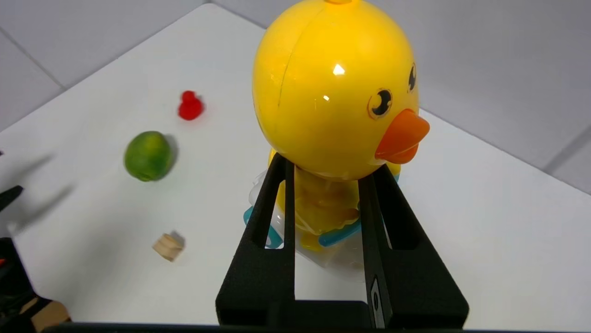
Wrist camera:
Quick one: the spot at (434, 274) or the spot at (127, 254), which is farther out from the camera?
spot at (127, 254)
distance the spot at (213, 254) and the spot at (127, 254)
In cm, please. Round it. Just the number.
13
Find the real distance, not the image one, between the spot at (306, 62) and the spot at (434, 274). In cm, please. Round it. Just the number.
6
Give an estimate of the distance between the spot at (454, 189) and the spot at (518, 200). In cm, please. Round it. Just the number.
8
